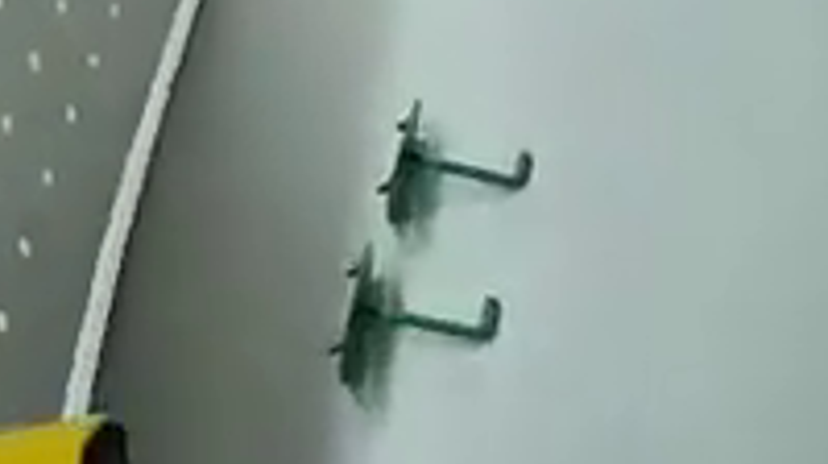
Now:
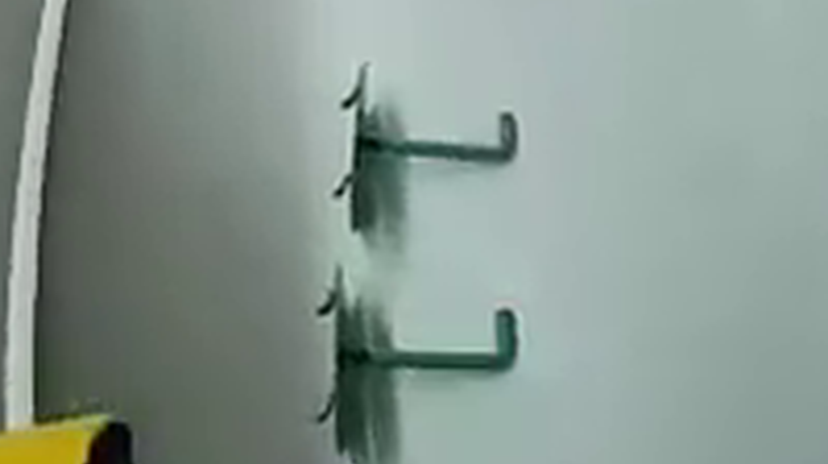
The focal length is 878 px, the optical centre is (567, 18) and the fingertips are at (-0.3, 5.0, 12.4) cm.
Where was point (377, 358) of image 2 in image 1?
[387, 316]
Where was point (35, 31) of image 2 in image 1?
[157, 48]
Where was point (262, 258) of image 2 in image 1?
[311, 272]
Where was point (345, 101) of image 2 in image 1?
[399, 124]
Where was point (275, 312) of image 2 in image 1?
[312, 316]
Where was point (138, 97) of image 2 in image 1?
[236, 112]
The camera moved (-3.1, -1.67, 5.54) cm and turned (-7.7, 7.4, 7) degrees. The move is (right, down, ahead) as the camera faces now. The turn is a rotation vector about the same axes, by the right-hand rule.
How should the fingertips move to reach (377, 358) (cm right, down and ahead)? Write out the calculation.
In image 1: (387, 316)
Lens distortion: large, but it mostly cancels out here
Without the rotation = (387, 316) rotated by (7.7, -7.4, -7) degrees = (305, 223)
Disparity in y = 223 - 358 = -135 px
Pixels from centre = 223 - 18 = 205 px
Depth = (focal length * move down - pixels from centre * move ahead) / disparity = (878 * (-1.67) - 205 * 5.54) / (-135) = (-1466.26 - 1135.7) / (-135) = -2601.96 / (-135) = 19.3 cm
Right of the camera ≈ -4.5 cm
Down from the camera ≈ 8.0 cm
Offset = (right, down, depth) - fingertips = (-4.5, 8.0, 19.3) - (-0.3, 5.0, 12.4) = (-4.2, 3.0, 6.9) cm
Between the fingers? no
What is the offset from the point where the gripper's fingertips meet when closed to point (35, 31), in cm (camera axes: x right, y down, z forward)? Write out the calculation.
In image 1: (157, 48)
Lens distortion: too large to triangulate
Depth by eye ≈ 25.1 cm
Right of the camera ≈ -17.5 cm
Down from the camera ≈ 0.4 cm
Offset = (right, down, depth) - fingertips = (-17.5, 0.4, 25.1) - (-0.3, 5.0, 12.4) = (-17.2, -4.6, 12.7) cm
Between the fingers? no
